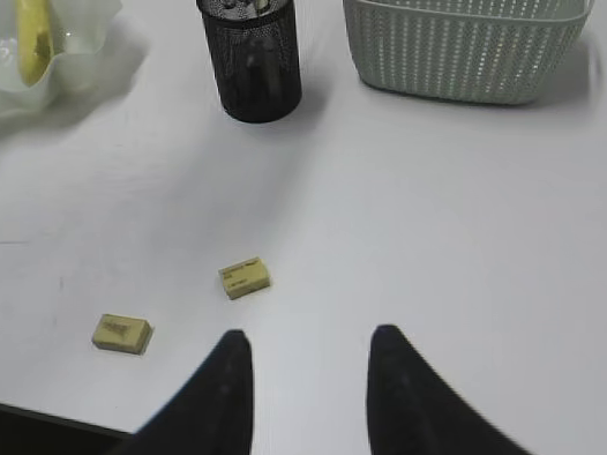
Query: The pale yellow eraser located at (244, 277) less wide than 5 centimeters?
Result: Yes.
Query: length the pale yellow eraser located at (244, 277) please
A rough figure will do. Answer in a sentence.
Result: That's around 3 centimeters.
